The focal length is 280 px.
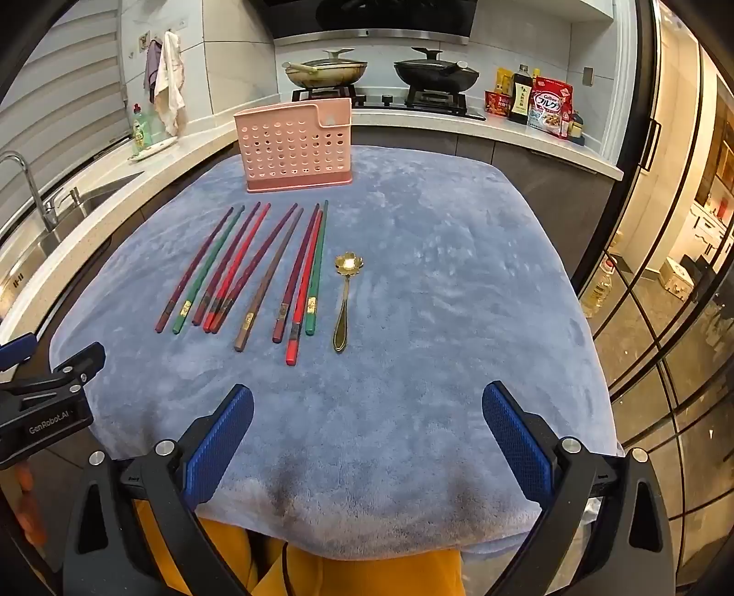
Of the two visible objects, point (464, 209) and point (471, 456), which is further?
point (464, 209)

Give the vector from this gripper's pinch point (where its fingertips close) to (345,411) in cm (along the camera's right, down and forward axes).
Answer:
(-1.8, 3.8, 6.6)

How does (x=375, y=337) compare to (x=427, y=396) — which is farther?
(x=375, y=337)

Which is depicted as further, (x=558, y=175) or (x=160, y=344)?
(x=558, y=175)

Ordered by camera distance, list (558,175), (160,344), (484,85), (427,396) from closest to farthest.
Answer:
(427,396), (160,344), (558,175), (484,85)

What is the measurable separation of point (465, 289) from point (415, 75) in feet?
3.018

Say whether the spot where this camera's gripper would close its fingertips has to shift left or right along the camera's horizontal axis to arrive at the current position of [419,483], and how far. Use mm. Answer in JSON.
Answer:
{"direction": "right", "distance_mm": 32}

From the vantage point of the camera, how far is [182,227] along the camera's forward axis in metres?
0.368

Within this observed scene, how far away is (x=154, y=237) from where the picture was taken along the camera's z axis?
354mm

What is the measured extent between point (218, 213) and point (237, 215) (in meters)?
0.048

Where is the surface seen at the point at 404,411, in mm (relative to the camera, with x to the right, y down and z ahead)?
(25, 75, 195)

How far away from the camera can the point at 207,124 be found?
0.723 m

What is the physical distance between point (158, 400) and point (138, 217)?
0.472 m

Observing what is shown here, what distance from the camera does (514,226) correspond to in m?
0.371

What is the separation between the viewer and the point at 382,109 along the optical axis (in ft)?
2.468

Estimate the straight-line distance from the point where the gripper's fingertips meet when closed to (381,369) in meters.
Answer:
0.092

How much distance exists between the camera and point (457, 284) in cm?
28.5

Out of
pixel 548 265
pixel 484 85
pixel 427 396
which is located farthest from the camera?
pixel 484 85

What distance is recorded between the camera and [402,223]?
1.181 feet

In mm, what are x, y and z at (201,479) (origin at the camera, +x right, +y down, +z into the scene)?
(-50, 51, 62)

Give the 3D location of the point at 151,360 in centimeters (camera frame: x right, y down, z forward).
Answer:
(-21.0, 5.1, 21.2)

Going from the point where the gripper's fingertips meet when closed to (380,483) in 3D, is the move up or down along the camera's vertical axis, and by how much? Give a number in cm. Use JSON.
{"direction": "down", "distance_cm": 7.7}

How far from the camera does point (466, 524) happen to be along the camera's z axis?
138mm

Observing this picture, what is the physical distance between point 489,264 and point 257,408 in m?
0.282

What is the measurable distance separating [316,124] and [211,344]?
1.126 ft

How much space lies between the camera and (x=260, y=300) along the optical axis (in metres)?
0.263

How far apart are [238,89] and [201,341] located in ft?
3.675
